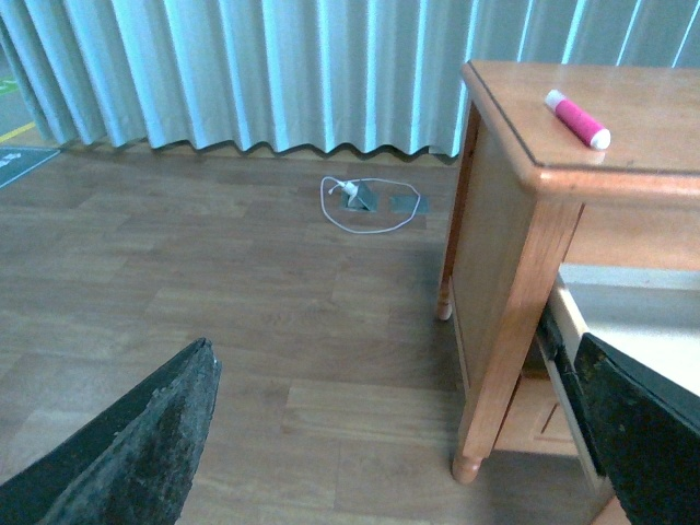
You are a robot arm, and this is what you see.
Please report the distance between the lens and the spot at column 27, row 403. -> 0.771 m or so.
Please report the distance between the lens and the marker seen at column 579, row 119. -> 0.387 m or so.
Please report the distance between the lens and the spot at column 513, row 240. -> 0.406 m or so.
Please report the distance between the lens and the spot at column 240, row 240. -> 1.194 m or so.
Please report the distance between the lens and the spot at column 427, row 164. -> 1.597 m or so.
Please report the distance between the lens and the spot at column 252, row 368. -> 0.830 m or so.
